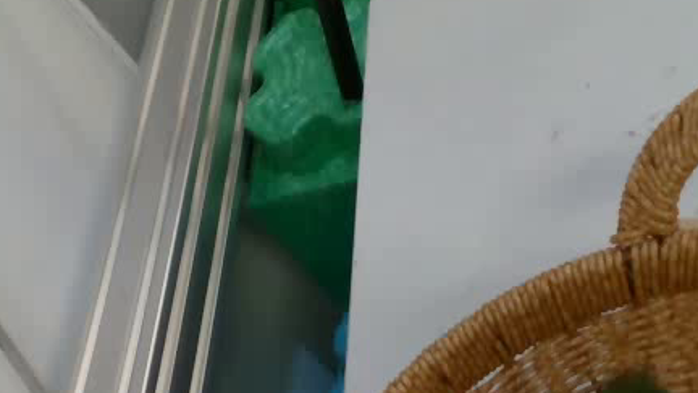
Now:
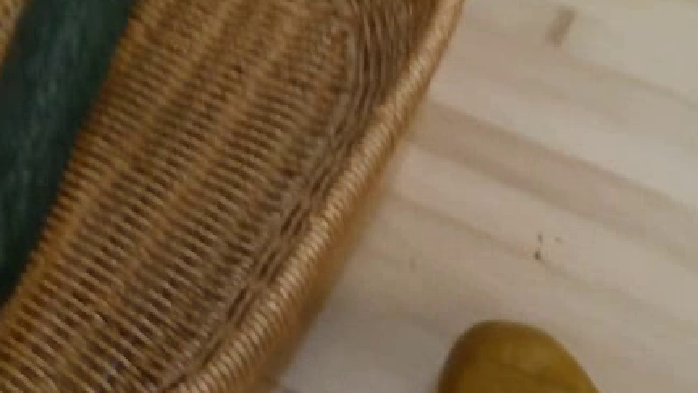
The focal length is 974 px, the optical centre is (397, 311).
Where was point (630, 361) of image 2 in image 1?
out of view
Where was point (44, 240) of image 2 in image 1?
out of view
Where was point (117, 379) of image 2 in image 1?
out of view
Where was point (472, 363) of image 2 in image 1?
out of view
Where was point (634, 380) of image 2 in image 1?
out of view
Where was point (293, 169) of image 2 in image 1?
out of view
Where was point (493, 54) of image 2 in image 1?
out of view
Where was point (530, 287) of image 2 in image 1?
out of view
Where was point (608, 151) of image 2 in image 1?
out of view
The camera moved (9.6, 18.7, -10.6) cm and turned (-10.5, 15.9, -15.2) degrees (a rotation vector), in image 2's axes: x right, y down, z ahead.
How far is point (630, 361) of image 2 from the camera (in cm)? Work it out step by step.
In image 1: out of view, so can't triangulate
Depth by eye ~ 36.4 cm
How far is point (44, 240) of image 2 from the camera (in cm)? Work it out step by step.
In image 1: out of view, so can't triangulate
Depth by eye ~ 39.3 cm
